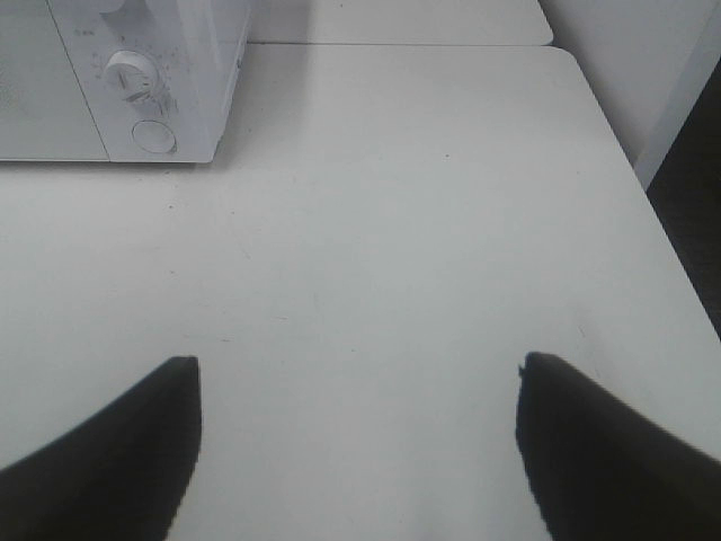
Q1. For someone standing behind the camera and looking the same way, is the round white knob at pixel x=131, y=73 to their right or left?
A1. left

Q2. When the microwave at pixel x=108, y=79 is dragged toward the photo's centre, which side of it trails, left or right?
A2. left

Q3. After turning this image 90 degrees to the right, is the microwave at pixel x=108, y=79 in the top or bottom half?
A3. top

